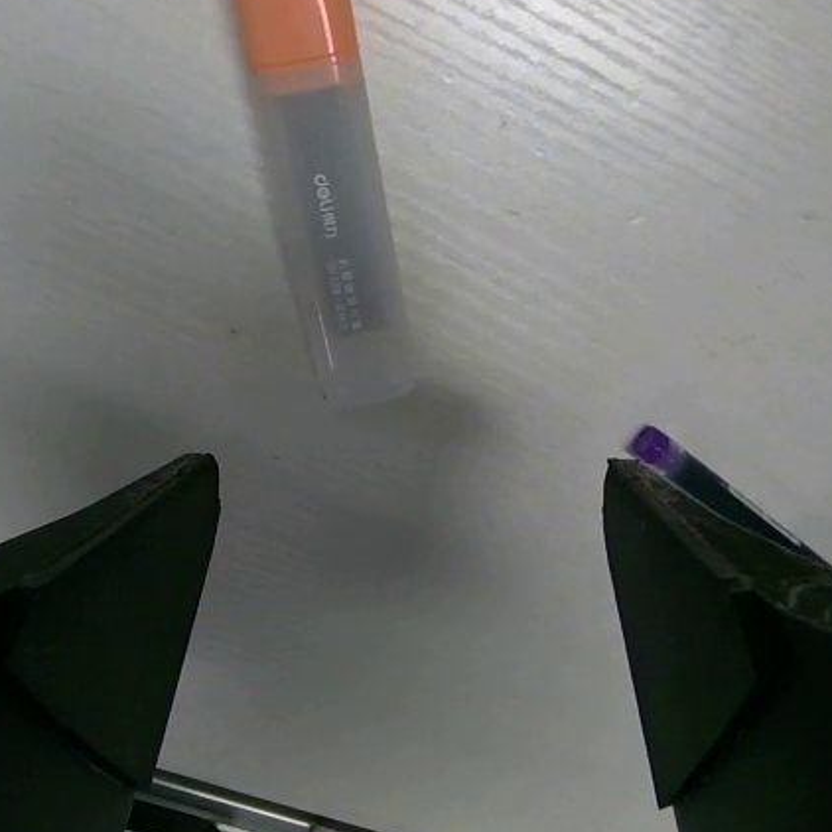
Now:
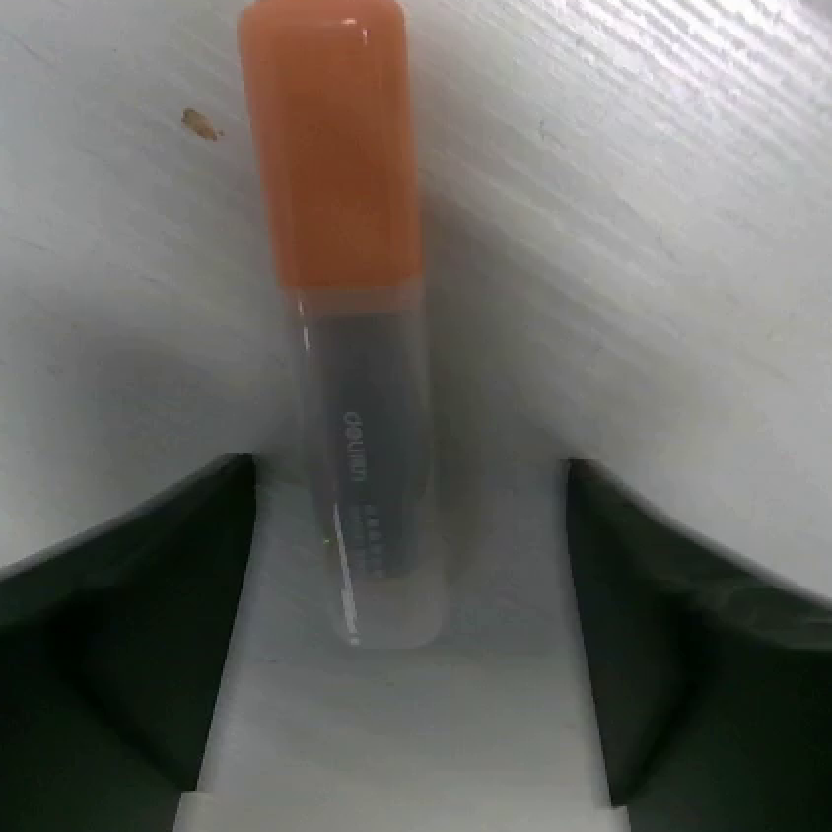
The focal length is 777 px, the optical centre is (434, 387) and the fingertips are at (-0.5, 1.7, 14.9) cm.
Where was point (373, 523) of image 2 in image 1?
[348, 276]
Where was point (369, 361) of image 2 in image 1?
[327, 130]
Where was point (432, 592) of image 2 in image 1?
[406, 351]
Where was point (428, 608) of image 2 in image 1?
[403, 361]
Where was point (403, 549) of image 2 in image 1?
[376, 306]
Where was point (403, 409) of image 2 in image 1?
[361, 175]
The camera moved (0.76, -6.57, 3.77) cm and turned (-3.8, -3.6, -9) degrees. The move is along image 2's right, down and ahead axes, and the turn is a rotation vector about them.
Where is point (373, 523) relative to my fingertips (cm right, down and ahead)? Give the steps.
Same point in image 1: (348, 276)
Lens distortion: small
With the camera's turn undone = (348, 276) rotated by (3.8, 3.6, 9) degrees = (419, 215)
Parallax in y = 215 − 523 = -308 px
Pixels from centre = 215 − 387 = -172 px
Depth = (focal length × move down − pixels from centre × move ahead) ÷ parallax = (777 × (-6.57) − (-172) × 3.77) ÷ (-308) = (-5104.89 − (-648.44)) ÷ (-308) = -4456.45 ÷ (-308) = 14.5 cm
Right of the camera = (x − centre x) × depth ÷ focal length = (373 − 434) × 14.5 ÷ 777 = -1.1 cm
Down from the camera = (y − centre y) × depth ÷ focal length = (523 − 387) × 14.5 ÷ 777 = 2.5 cm
Offset = (right, down, depth) − fingertips = (-1.1, 2.5, 14.5) − (-0.5, 1.7, 14.9) = (-0.6, 0.8, -0.4) cm
Between the fingers? yes
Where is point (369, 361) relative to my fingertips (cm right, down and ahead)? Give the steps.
Same point in image 1: (327, 130)
Lens distortion: small
With the camera's turn undone = (327, 130) rotated by (3.8, 3.6, 9) degrees = (420, 63)
Parallax in y = 63 − 361 = -298 px
Pixels from centre = 63 − 387 = -324 px
Depth = (focal length × move down − pixels from centre × move ahead) ÷ parallax = (777 × (-6.57) − (-324) × 3.77) ÷ (-298) = (-5104.89 − (-1221.48)) ÷ (-298) = -3883.41 ÷ (-298) = 13.0 cm
Right of the camera = (x − centre x) × depth ÷ focal length = (369 − 434) × 13.0 ÷ 777 = -1.1 cm
Down from the camera = (y − centre y) × depth ÷ focal length = (361 − 387) × 13.0 ÷ 777 = -0.4 cm
Offset = (right, down, depth) − fingertips = (-1.1, -0.4, 13.0) − (-0.5, 1.7, 14.9) = (-0.6, -2.1, -1.9) cm
Between the fingers? no
